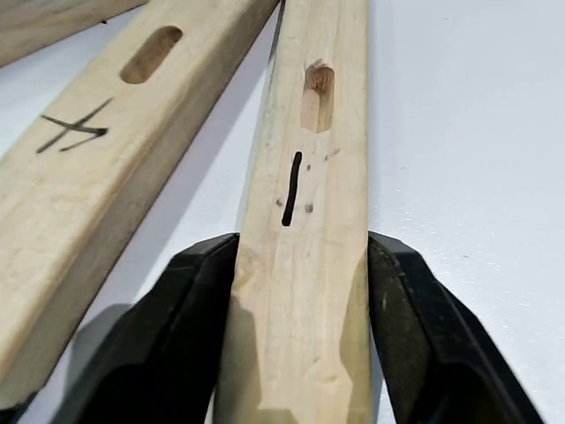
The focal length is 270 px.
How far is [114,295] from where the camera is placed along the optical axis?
10.0 cm

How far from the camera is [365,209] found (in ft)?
0.296

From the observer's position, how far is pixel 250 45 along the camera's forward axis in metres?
0.151

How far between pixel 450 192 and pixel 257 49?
12.8cm

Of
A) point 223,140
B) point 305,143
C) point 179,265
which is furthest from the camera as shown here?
point 223,140

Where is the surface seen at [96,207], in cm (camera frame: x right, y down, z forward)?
(-6.3, -0.6, 8.6)

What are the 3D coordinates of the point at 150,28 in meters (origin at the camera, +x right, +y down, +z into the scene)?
(-0.069, -0.094, 0.128)

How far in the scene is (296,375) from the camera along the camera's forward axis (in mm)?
69

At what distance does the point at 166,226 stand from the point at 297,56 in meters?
0.094

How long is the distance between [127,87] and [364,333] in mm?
128

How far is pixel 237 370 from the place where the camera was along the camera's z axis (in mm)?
70

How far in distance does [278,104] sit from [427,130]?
0.068 m

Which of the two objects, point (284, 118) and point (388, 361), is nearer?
point (388, 361)

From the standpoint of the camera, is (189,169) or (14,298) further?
(189,169)

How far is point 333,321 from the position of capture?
74mm

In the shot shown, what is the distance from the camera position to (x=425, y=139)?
0.393 ft

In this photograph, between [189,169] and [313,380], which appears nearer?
[313,380]

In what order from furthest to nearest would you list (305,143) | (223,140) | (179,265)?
(223,140), (305,143), (179,265)

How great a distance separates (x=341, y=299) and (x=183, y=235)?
0.229ft

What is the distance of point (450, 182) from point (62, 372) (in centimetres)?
15.8

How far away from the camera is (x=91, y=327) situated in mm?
94

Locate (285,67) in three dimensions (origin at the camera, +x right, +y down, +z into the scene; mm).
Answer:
(-4, -69, 118)

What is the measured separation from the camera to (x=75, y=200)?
86 mm
